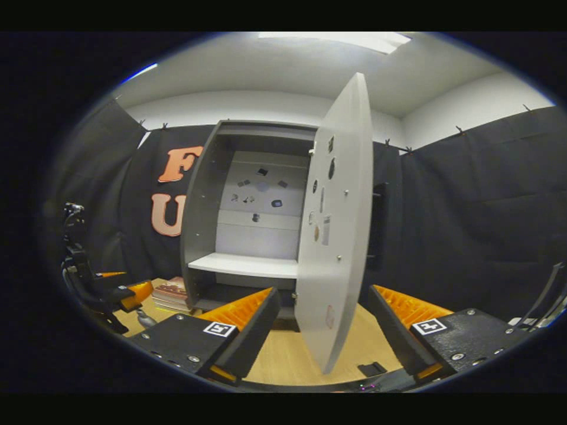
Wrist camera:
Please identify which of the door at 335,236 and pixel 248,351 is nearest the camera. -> pixel 248,351
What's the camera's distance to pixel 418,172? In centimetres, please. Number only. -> 99.8
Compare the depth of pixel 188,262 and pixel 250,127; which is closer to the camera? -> pixel 188,262
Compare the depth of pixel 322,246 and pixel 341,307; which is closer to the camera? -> pixel 341,307
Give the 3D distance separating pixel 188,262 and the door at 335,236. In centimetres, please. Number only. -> 51.3
